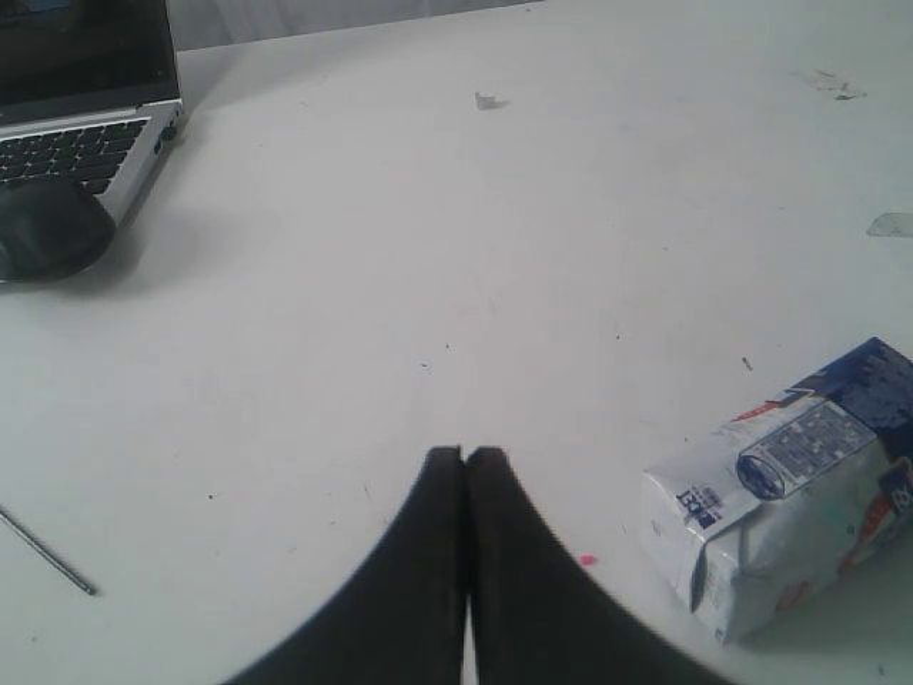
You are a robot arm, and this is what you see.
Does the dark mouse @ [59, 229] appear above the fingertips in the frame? Yes.
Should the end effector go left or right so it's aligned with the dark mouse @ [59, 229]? Left, I think.
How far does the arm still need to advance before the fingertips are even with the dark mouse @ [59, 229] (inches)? Estimated 11.2 inches.
